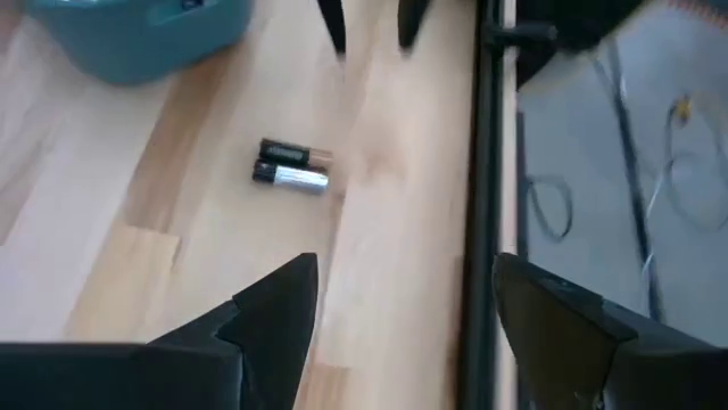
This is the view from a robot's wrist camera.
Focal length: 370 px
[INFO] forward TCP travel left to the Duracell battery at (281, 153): 14cm
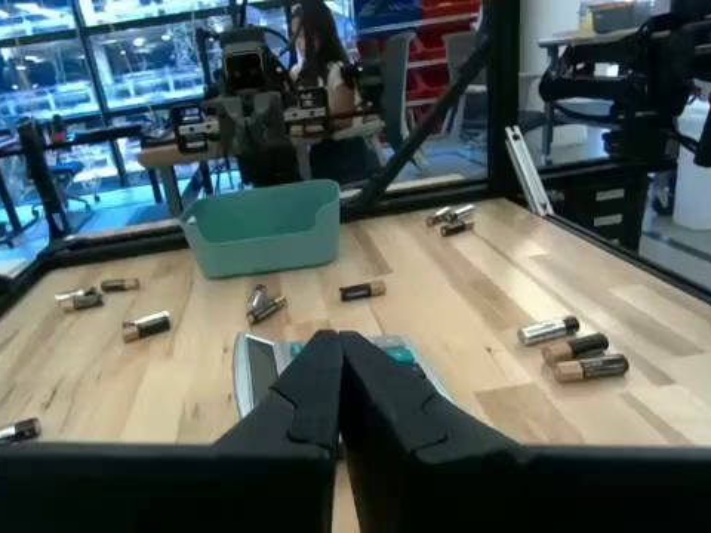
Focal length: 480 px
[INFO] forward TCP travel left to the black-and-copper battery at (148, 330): 28cm
